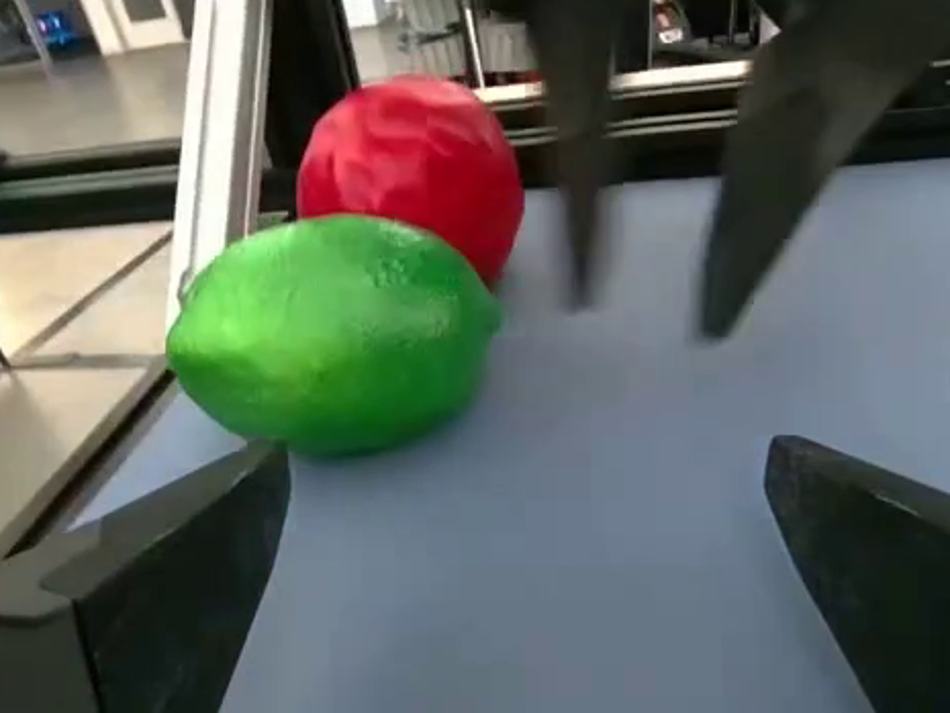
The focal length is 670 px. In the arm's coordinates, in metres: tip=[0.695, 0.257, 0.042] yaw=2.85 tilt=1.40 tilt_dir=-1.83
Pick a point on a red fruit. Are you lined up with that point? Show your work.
Red fruit: pixel (407, 162)
Going straight down, the gripper lands at: (543, 550)
Offset right in the image ≈ -0.018 m
Offset up in the image ≈ 0.085 m
Image right, in the arm's axes = (cos(yaw), sin(yaw)) = (cos(2.85), sin(2.85)) = (-0.958, 0.287)
Image up, in the arm's axes = (-sin(yaw), cos(yaw)) = (-0.287, -0.958)
Move = offset right * image right + offset up * image up = -0.018 * (-0.958, 0.287) + 0.085 * (-0.287, -0.958) = (-0.007, -0.087) m
Goal = tip + move = (0.695, 0.257) + (-0.007, -0.087) = (0.688, 0.170) m
Distance to move = sqrt((-0.007)^2 + (-0.087)^2) = 0.087 m
Lined up (within 0.02 m)? 0.087 >= 0.02, so no
